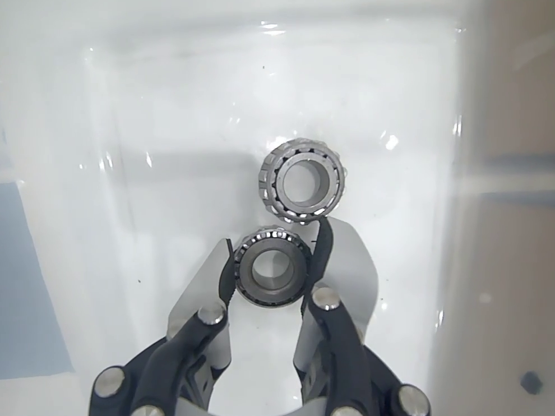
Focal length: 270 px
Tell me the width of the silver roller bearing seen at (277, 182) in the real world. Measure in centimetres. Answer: It measures about 3.7 cm.
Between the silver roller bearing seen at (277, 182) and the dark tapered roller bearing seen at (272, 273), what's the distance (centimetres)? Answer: ~4.2 cm
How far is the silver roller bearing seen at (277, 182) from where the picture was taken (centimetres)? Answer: Maybe 11.4 cm.
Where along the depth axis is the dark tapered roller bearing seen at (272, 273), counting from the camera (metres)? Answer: It's about 0.128 m away.
